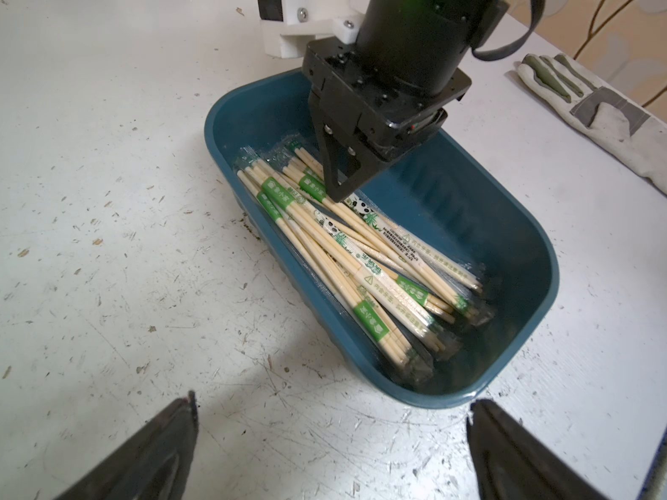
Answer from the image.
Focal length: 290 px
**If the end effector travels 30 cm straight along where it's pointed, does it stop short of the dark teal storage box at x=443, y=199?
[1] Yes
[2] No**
[2]

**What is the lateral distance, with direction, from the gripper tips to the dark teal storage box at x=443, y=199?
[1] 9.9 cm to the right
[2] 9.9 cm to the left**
[1]

